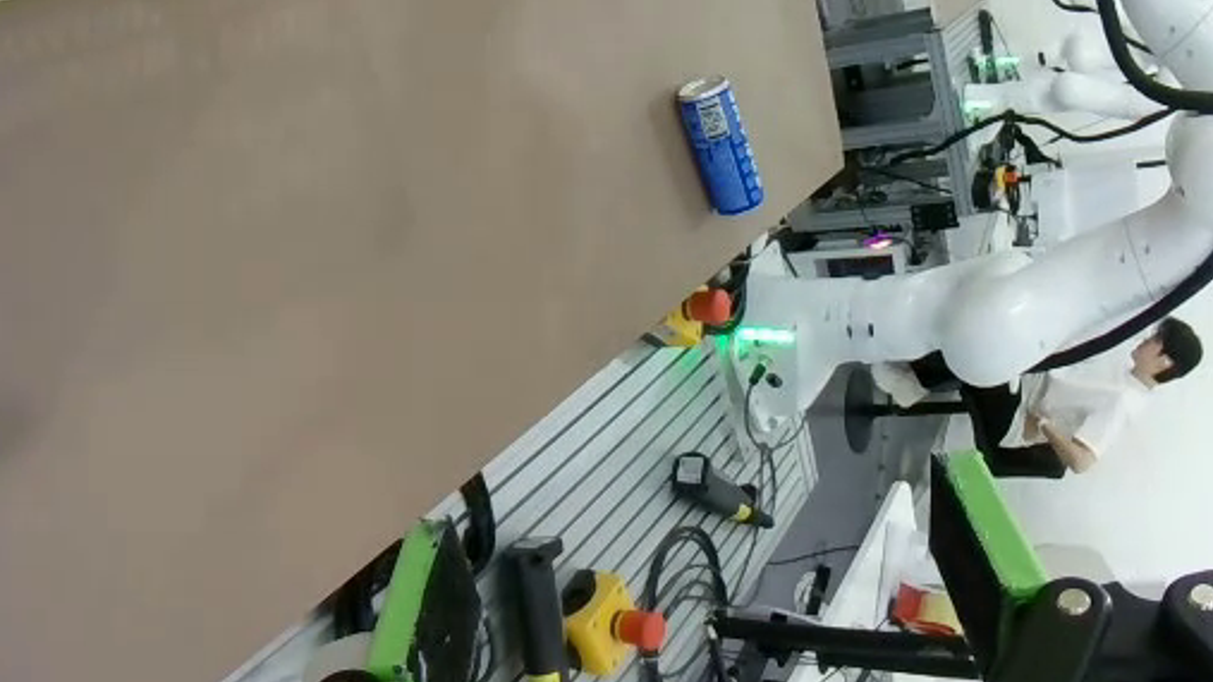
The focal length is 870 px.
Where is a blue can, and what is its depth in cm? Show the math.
Position in the image: (706, 104)
Endpoints: (699, 79), (741, 211)
Size in pixels = √((741 − 699)² + (211 − 79)²) = 139 px
True size ≈ 13.7 cm
Distance = focal length × true size ÷ size in pixels = 870 × 13.7 ÷ 139 = 85.7 cm
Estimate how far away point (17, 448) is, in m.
0.31
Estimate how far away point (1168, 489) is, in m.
3.30
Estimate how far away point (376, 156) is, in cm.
51.6
